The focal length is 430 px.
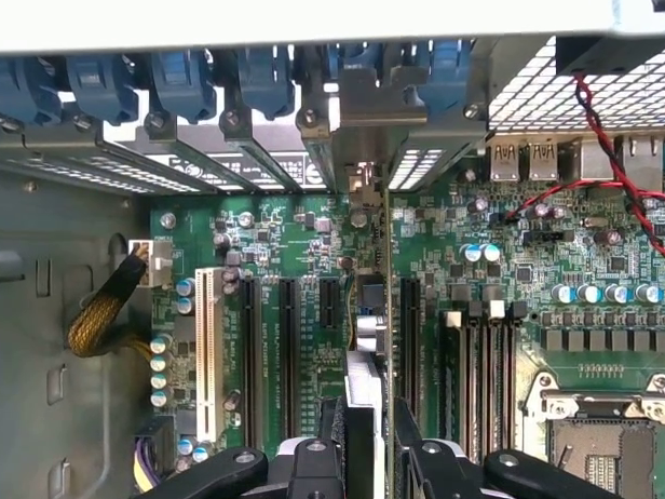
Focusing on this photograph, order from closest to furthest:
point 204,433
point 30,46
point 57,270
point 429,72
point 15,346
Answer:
point 30,46 → point 429,72 → point 15,346 → point 57,270 → point 204,433

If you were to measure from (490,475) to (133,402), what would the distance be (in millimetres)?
186

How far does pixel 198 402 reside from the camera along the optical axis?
21.1 cm

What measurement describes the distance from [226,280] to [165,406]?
77 millimetres

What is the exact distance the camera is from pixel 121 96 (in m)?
0.10

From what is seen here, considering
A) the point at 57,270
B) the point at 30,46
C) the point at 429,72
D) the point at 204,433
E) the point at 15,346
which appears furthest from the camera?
the point at 204,433

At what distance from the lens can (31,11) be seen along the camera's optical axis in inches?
2.69

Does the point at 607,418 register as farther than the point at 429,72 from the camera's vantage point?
Yes

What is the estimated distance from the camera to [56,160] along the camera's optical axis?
5.01 inches

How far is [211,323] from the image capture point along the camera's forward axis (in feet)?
0.69

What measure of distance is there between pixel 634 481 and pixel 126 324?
10.42 inches

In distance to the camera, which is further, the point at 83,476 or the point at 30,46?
the point at 83,476

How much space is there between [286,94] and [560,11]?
0.188ft

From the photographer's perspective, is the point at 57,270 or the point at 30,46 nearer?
the point at 30,46

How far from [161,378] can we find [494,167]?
0.641 ft

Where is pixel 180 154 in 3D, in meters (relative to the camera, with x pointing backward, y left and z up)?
(-0.130, 0.047, 0.029)

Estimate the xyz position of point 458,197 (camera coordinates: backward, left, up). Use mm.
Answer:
(-217, -64, 27)

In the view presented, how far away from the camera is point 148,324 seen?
22.5 centimetres

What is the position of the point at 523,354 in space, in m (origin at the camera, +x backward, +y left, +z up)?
(-0.215, -0.097, -0.054)

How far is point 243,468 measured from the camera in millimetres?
97

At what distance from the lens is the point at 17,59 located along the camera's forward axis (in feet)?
0.32

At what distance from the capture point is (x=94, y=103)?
0.10m

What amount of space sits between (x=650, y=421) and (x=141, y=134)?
0.847 feet
